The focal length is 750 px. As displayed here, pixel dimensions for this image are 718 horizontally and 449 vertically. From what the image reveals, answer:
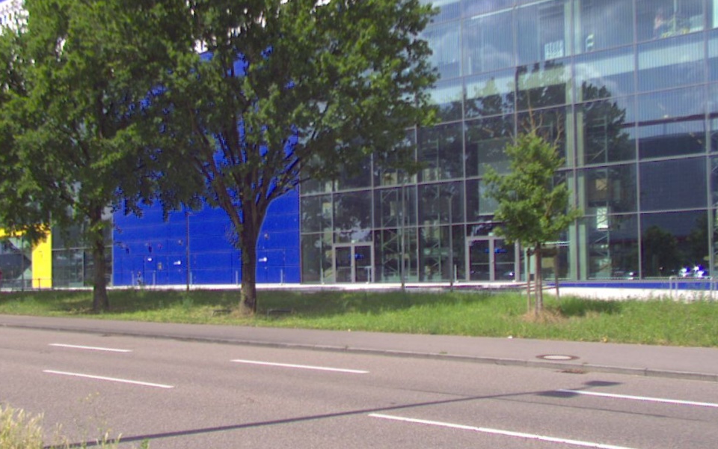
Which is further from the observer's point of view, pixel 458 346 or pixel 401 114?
pixel 401 114

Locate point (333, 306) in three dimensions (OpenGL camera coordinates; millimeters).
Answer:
(-987, -2998, -28223)

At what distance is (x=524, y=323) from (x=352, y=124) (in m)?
7.42

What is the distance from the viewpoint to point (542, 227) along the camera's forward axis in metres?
20.1

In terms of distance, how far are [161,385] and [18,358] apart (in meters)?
6.18

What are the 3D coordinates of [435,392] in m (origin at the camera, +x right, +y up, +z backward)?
(1.02, -2.23, -10.34)

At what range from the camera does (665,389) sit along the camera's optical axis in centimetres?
1198

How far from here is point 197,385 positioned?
10.5 meters

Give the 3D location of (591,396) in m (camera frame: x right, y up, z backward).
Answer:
(3.08, -2.26, -10.55)

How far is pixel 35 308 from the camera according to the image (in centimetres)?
3358

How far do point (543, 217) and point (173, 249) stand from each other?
34.0m

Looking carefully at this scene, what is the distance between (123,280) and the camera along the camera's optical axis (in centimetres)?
5197

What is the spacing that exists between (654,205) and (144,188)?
22328mm

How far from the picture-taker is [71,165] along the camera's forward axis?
1177 inches

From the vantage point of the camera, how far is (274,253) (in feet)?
148

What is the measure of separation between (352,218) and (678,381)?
4688 cm

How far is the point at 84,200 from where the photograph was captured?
29.8 m

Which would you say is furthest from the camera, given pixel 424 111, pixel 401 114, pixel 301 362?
pixel 424 111

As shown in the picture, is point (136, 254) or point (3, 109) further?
point (136, 254)

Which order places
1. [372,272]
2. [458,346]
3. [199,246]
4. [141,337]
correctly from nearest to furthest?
[458,346], [141,337], [372,272], [199,246]

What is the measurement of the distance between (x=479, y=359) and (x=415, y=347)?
8.12 ft

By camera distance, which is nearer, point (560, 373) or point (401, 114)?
point (560, 373)

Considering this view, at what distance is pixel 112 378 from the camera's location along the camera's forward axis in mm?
11226
